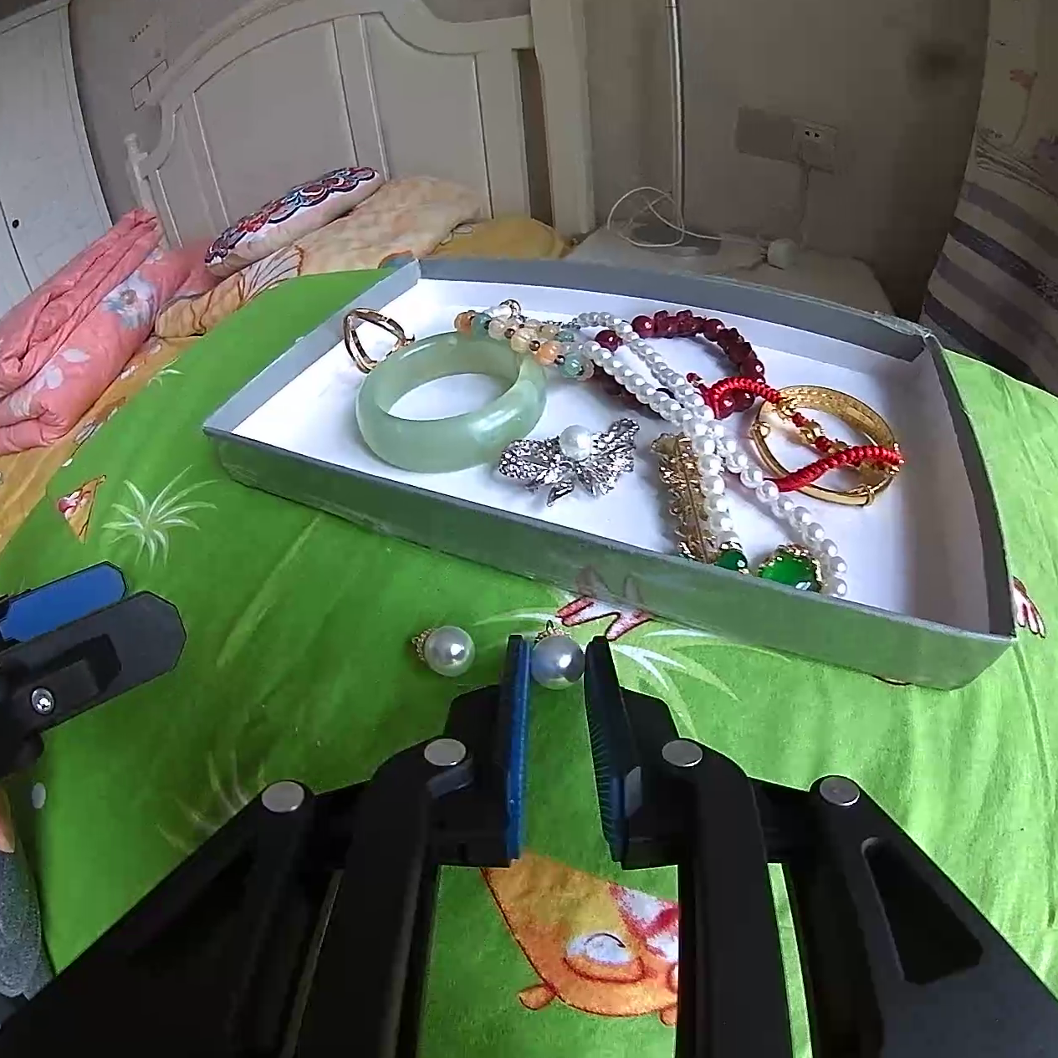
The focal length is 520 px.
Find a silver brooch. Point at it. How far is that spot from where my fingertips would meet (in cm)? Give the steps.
Where the fingertips would meet: at (547, 671), depth ~ 12.9 cm
Silver brooch: at (576, 465), depth ~ 17.1 cm
Ahead = object depth - fingertip depth = 17.1 - 12.9 = 4.2 cm
Right of the fingertips ~ 1.0 cm
Down from the fingertips ~ -5.8 cm
Straight-line distance = sqrt(ahead**2 + right**2 + down**2) = sqrt(4.2**2 + 1.0**2 + (-5.8)**2) = 7.2 cm
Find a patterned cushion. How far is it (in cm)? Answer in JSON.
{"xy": [292, 214], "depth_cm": 67.1}
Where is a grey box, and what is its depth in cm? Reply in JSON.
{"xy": [455, 528], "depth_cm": 14.5}
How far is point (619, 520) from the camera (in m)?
0.165
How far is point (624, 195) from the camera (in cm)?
79.6
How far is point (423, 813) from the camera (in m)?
0.064
